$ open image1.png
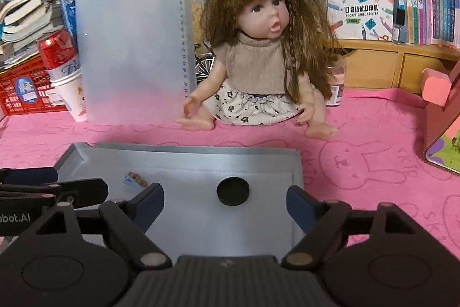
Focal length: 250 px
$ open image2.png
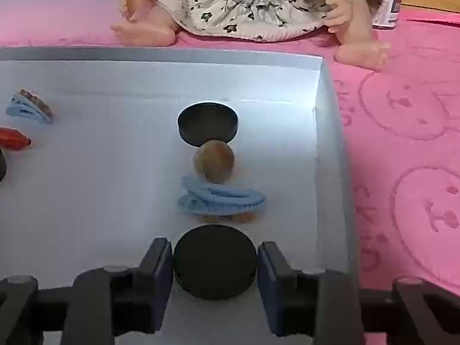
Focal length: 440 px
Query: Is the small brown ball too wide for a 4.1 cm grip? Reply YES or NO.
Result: NO.
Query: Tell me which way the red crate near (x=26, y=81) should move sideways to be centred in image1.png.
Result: Right.
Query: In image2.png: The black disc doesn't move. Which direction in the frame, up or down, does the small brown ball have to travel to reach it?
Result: Down.
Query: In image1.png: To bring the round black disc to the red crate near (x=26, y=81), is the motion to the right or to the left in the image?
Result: Left.
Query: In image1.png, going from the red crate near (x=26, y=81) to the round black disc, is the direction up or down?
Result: Down.
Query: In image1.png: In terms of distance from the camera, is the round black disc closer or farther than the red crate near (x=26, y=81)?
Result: Closer.
